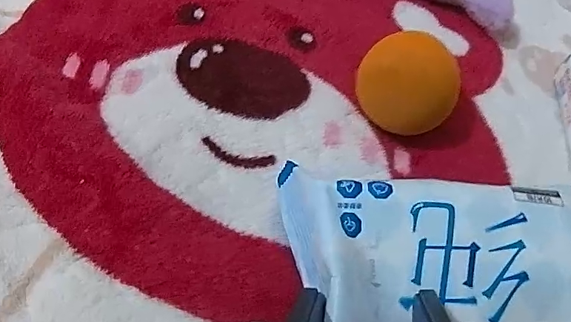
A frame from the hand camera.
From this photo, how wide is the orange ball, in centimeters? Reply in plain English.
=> The orange ball has a width of 3.9 centimetres.
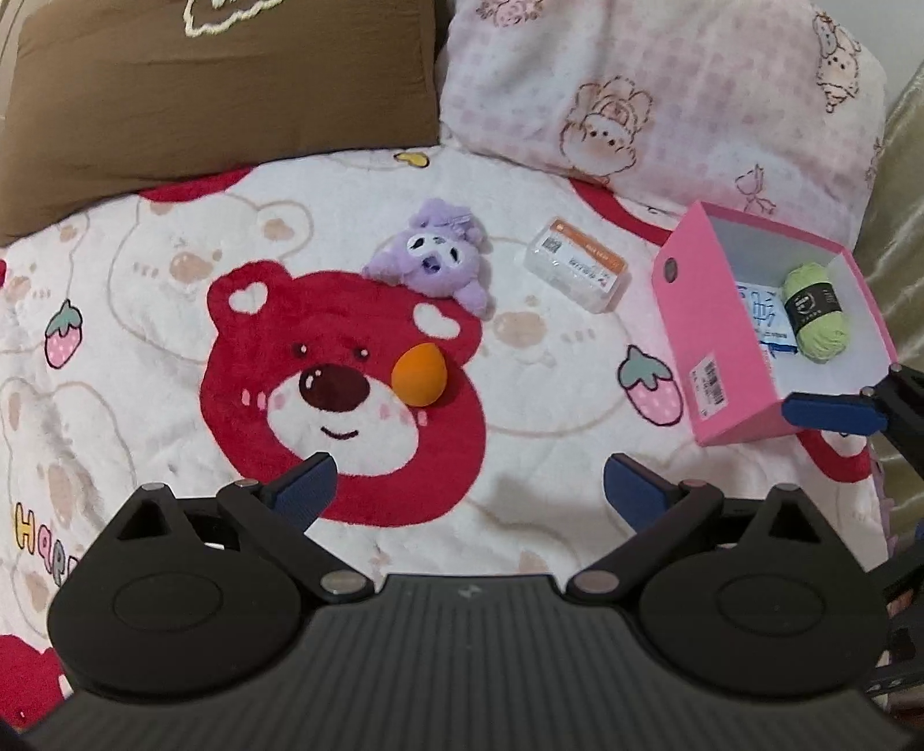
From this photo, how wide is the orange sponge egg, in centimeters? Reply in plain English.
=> The orange sponge egg has a width of 4.4 centimetres.
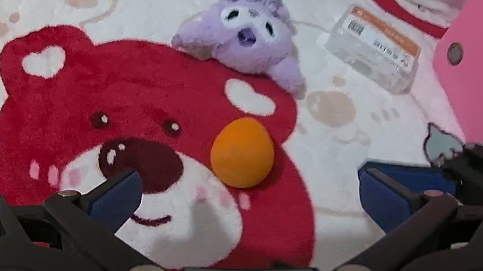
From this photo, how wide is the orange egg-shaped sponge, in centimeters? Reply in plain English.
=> The orange egg-shaped sponge has a width of 4.4 centimetres.
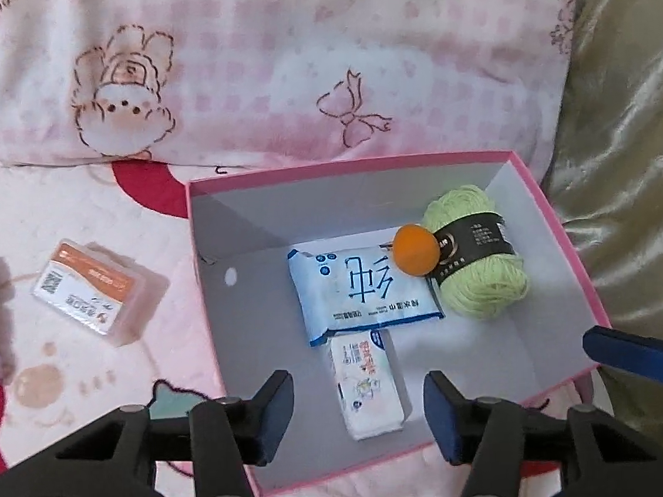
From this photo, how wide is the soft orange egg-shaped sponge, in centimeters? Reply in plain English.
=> The soft orange egg-shaped sponge has a width of 4.0 centimetres.
